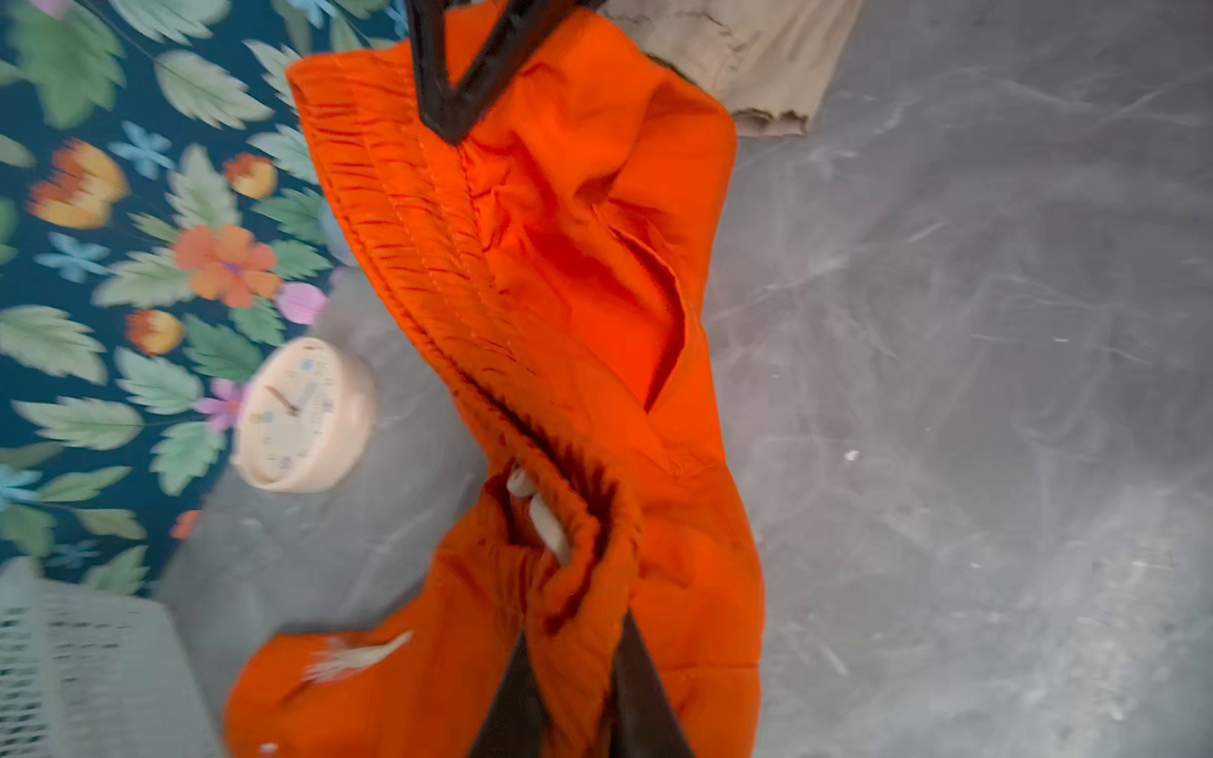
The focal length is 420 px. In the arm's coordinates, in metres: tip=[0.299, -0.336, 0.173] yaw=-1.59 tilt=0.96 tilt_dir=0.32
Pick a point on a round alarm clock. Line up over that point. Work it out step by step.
Round alarm clock: at (305, 424)
Spot straight below the gripper: (707, 599)
Offset right in the image ≈ -0.313 m
Offset up in the image ≈ 0.126 m
Image right, in the arm's axes = (cos(yaw), sin(yaw)) = (cos(-1.59), sin(-1.59)) = (-0.019, -1.000)
Image up, in the arm's axes = (-sin(yaw), cos(yaw)) = (1.000, -0.019)
Move = offset right · image right + offset up · image up = -0.313 · (-0.019, -1.000) + 0.126 · (1.000, -0.019) = (0.132, 0.311) m
Goal = tip + move = (0.299, -0.336) + (0.132, 0.311) = (0.431, -0.025) m
Length of the move = √(0.132² + 0.311²) = 0.338 m
Already lined up (within 0.02 m)? 0.338 ≥ 0.02, so no
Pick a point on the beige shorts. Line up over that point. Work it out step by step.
Beige shorts: at (760, 51)
Spot straight below the gripper: (707, 599)
Offset right in the image ≈ 0.080 m
Offset up in the image ≈ 0.302 m
Image right, in the arm's axes = (cos(yaw), sin(yaw)) = (cos(-1.59), sin(-1.59)) = (-0.019, -1.000)
Image up, in the arm's axes = (-sin(yaw), cos(yaw)) = (1.000, -0.019)
Move = offset right · image right + offset up · image up = 0.080 · (-0.019, -1.000) + 0.302 · (1.000, -0.019) = (0.300, -0.086) m
Goal = tip + move = (0.299, -0.336) + (0.300, -0.086) = (0.599, -0.422) m
Length of the move = √(0.300² + (-0.086)²) = 0.312 m
Already lined up (within 0.02 m)? 0.312 ≥ 0.02, so no
